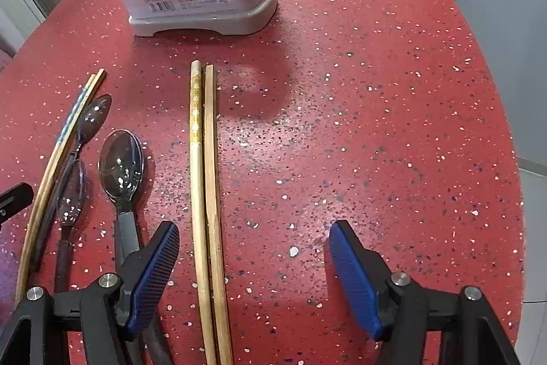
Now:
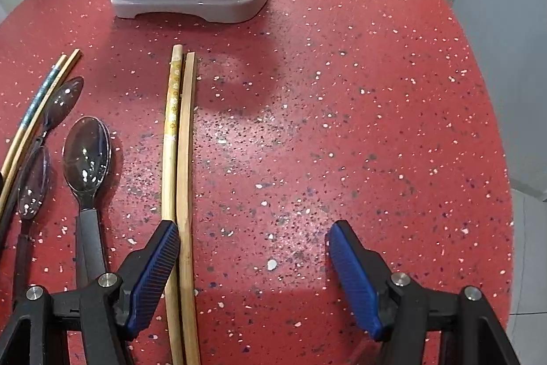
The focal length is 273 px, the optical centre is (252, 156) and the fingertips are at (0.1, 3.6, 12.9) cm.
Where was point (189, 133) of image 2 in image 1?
[213, 139]
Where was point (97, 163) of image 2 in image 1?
[132, 171]
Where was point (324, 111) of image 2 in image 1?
[335, 110]
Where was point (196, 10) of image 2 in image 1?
[210, 25]
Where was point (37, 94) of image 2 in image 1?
[70, 113]
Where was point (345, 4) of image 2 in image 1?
[350, 6]
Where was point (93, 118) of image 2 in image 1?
[124, 131]
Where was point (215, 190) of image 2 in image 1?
[240, 188]
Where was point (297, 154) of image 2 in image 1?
[312, 151]
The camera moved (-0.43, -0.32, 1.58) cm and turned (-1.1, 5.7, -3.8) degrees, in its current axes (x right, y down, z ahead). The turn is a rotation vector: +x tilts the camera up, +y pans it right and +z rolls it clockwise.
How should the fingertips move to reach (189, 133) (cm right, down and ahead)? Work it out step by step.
In image 1: (213, 139)
Lens distortion: small
Corrected for the turn = (213, 139) rotated by (1.1, -5.7, 3.8) degrees = (186, 130)
Parallax in x = 186 - 189 = -3 px, too small to triangulate
Depth by eye: about 15.1 cm
Right of the camera = (x - centre x) * depth / focal length = (189 - 252) * 15.1 / 273 = -3.5 cm
Down from the camera = (y - centre y) * depth / focal length = (133 - 156) * 15.1 / 273 = -1.3 cm
From the fingertips = (right, down, depth) - fingertips = (-3.5, -1.3, 15.1) - (0.1, 3.6, 12.9) = (-3.6, -4.9, 2.2) cm
Between the fingers? no
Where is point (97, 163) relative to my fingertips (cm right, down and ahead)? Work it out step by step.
In image 1: (132, 171)
Lens distortion: too large to triangulate
Depth by eye: about 13.7 cm
Right of the camera: about -8.8 cm
Down from the camera: about 0.4 cm
From the fingertips = (right, down, depth) - fingertips = (-8.8, 0.4, 13.7) - (0.1, 3.6, 12.9) = (-8.9, -3.2, 0.8) cm
Between the fingers? no
